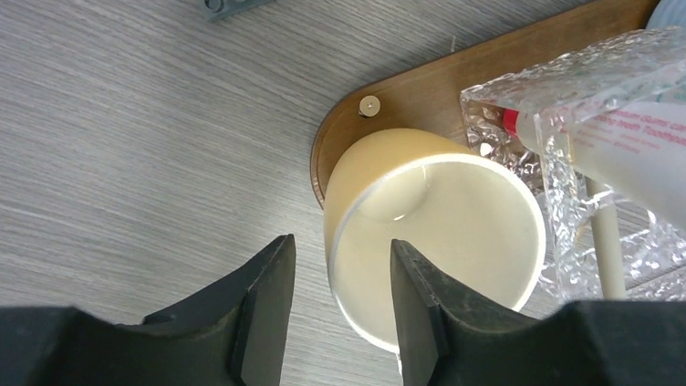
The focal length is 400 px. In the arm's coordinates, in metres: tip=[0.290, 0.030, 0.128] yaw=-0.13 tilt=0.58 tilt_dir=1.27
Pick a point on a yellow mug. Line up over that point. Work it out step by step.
Yellow mug: at (444, 230)
Spot straight below the gripper: (339, 244)
Error right in the picture ~ 0.060 m
Error up in the picture ~ -0.017 m, after correcting for the viewing angle (in raw pixels, the point is above the landing spot)
Picture right, in the arm's axes = (cos(yaw), sin(yaw)) = (cos(-0.13), sin(-0.13)) = (0.992, -0.130)
Picture up, in the arm's axes = (-sin(yaw), cos(yaw)) = (0.130, 0.992)
Move = error right * picture right + error up * picture up = 0.060 * (0.992, -0.130) + (-0.017) * (0.130, 0.992) = (0.057, -0.025) m
New position = tip + move = (0.290, 0.030) + (0.057, -0.025) = (0.347, 0.005) m
Distance to move = sqrt(0.057**2 + (-0.025)**2) = 0.062 m
Already lined up (within 0.02 m)? 0.062 >= 0.02, so no
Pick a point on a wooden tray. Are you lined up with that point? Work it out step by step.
Wooden tray: at (417, 99)
Spot straight below the gripper: (339, 244)
Error right in the picture ~ 0.052 m
Error up in the picture ~ 0.046 m
Picture right, in the arm's axes = (cos(yaw), sin(yaw)) = (cos(-0.13), sin(-0.13)) = (0.992, -0.130)
Picture up, in the arm's axes = (-sin(yaw), cos(yaw)) = (0.130, 0.992)
Move = error right * picture right + error up * picture up = 0.052 * (0.992, -0.130) + 0.046 * (0.130, 0.992) = (0.058, 0.039) m
New position = tip + move = (0.290, 0.030) + (0.058, 0.039) = (0.348, 0.069) m
Distance to move = sqrt(0.058**2 + 0.039**2) = 0.070 m
Lined up (within 0.02 m)? 0.070 >= 0.02, so no
